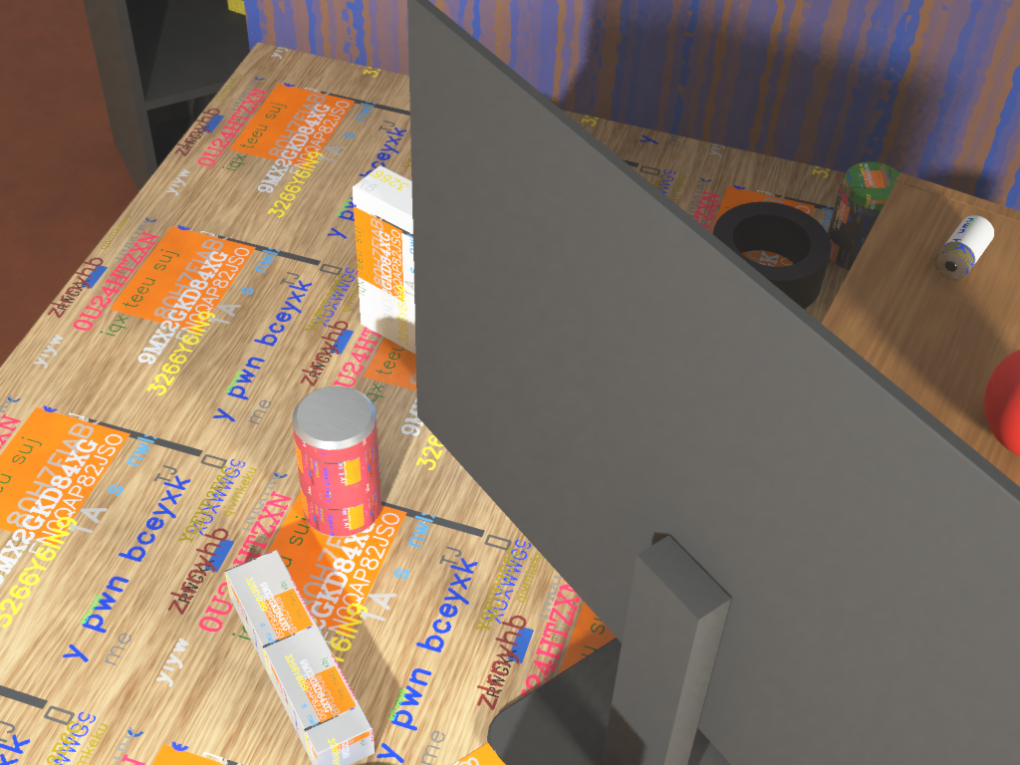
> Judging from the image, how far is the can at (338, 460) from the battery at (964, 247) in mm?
498 mm.
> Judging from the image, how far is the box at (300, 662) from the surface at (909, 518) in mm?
547 mm.
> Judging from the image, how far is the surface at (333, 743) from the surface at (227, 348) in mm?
447 mm.
